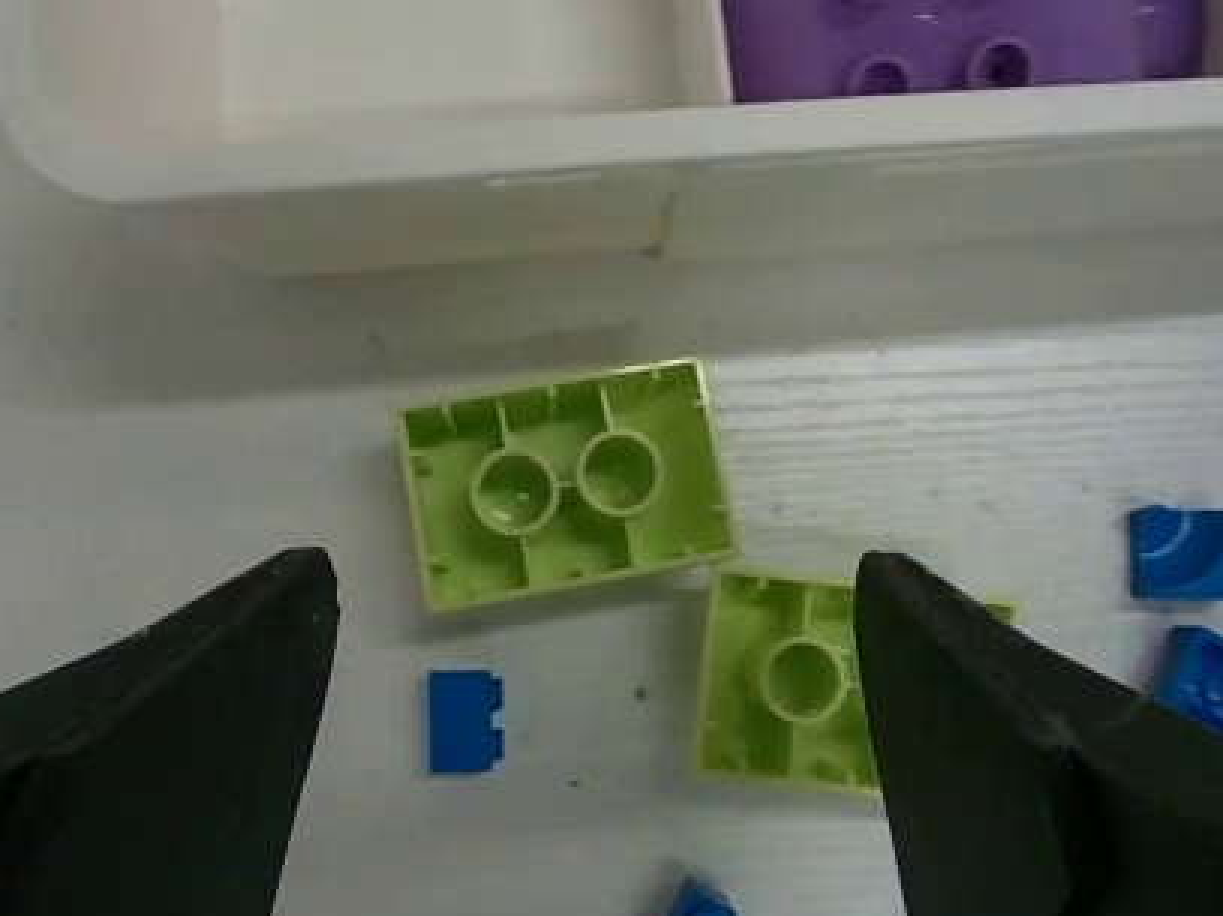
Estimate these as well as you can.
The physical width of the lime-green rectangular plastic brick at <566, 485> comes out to 3.0 cm.
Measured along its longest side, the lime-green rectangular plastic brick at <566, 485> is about 4.7 cm.
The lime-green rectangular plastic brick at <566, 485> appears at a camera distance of 17.7 cm.
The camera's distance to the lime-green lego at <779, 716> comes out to 17.5 cm.
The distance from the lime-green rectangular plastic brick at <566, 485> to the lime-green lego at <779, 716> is 4.7 cm.
